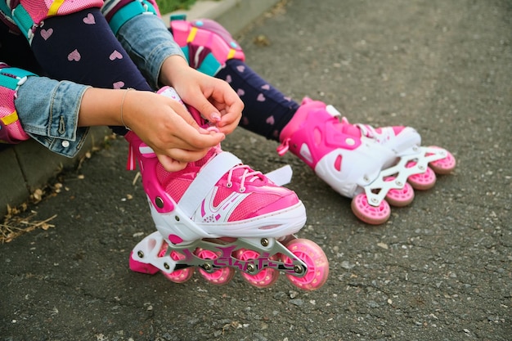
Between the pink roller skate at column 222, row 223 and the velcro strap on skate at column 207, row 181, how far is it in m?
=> 0.06 m.
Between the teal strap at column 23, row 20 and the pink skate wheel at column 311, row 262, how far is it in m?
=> 0.52 m.
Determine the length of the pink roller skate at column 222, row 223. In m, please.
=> 0.31 m.
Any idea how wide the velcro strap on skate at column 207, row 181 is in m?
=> 0.03 m.
